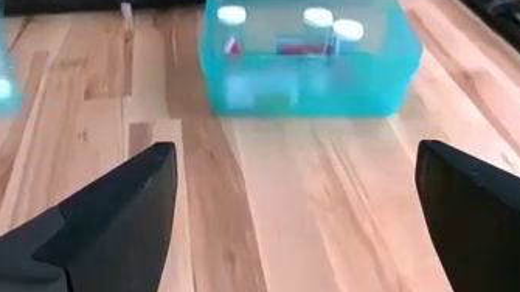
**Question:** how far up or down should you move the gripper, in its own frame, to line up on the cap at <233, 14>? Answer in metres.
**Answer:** down 0.05

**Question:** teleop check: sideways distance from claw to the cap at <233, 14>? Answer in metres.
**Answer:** left 0.03

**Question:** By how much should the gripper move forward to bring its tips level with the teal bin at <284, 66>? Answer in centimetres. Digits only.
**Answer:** 28

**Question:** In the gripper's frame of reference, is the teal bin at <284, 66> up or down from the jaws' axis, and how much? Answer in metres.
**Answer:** down 0.08

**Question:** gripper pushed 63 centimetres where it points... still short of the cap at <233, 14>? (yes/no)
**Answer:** no

